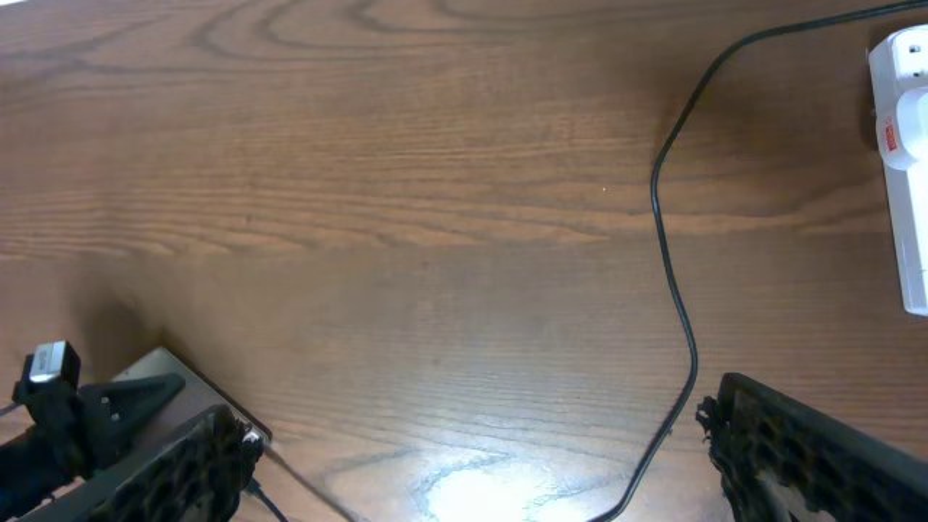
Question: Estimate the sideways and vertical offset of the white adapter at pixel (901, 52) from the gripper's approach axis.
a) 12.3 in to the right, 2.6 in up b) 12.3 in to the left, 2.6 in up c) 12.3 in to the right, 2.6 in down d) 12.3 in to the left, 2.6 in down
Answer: a

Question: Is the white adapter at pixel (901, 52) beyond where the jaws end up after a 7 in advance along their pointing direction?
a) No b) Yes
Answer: b

